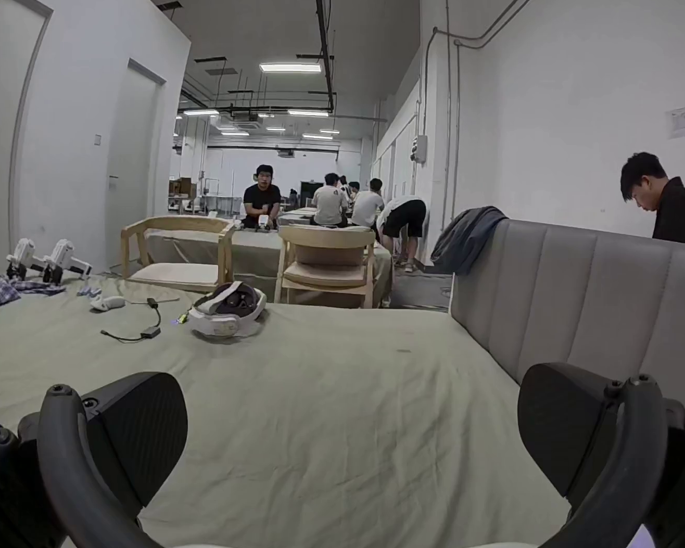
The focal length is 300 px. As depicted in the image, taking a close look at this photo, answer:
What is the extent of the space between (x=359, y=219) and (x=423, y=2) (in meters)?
4.005

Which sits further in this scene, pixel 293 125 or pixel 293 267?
pixel 293 125

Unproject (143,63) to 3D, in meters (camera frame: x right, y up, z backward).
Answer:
(-2.329, 2.267, -2.266)

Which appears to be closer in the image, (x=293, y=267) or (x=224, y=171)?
(x=293, y=267)

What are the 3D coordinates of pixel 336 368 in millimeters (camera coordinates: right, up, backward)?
(-15, -226, -693)

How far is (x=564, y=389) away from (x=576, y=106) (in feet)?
8.551

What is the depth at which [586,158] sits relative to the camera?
1.563 metres

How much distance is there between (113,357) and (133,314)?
28.1cm

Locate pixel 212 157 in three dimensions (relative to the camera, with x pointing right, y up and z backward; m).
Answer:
(-3.368, 2.861, -6.717)

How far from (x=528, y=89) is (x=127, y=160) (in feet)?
14.391

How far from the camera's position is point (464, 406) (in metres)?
0.550

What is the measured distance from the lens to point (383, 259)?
212.1cm

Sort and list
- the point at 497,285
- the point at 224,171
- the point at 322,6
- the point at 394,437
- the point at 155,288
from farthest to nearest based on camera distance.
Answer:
the point at 224,171 → the point at 322,6 → the point at 155,288 → the point at 497,285 → the point at 394,437

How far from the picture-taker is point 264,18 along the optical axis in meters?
4.797

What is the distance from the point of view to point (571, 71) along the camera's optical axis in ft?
4.885

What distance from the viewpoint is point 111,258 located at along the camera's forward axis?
2.639 m

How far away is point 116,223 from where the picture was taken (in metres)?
2.650

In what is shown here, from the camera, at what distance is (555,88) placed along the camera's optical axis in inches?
68.30

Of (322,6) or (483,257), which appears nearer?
(483,257)

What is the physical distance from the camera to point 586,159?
1.564 m

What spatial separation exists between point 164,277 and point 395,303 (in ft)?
6.481

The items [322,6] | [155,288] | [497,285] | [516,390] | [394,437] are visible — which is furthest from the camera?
[322,6]

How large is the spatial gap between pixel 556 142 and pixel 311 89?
697.7cm
